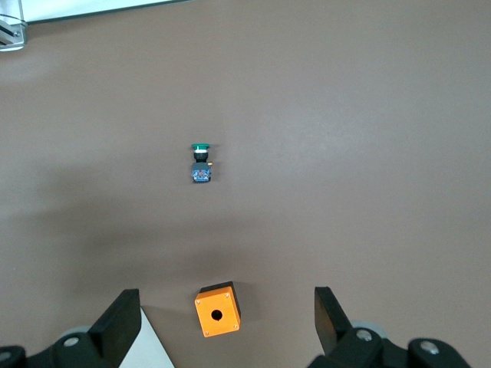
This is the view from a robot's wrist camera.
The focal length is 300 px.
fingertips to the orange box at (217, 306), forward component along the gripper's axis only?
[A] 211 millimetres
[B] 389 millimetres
B
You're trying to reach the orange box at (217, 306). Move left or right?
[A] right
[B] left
B
